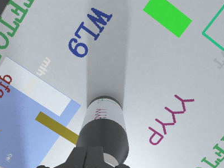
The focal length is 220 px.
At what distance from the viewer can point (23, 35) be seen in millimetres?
296

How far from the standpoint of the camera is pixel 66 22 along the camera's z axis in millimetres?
294

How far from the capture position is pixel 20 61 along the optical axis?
30.3cm

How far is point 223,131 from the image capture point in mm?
327

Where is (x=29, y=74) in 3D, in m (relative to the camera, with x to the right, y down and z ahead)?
(-0.115, -0.013, 0.307)

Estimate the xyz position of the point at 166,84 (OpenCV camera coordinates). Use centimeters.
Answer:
(7.6, 0.0, 31.2)

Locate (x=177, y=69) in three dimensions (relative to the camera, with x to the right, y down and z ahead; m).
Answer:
(0.091, -0.020, 0.308)

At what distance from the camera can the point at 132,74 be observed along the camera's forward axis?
12.14 inches

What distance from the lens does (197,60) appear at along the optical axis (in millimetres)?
306

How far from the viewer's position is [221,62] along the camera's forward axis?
30.7cm

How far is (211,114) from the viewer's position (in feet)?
1.054

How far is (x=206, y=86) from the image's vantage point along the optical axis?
1.027 ft
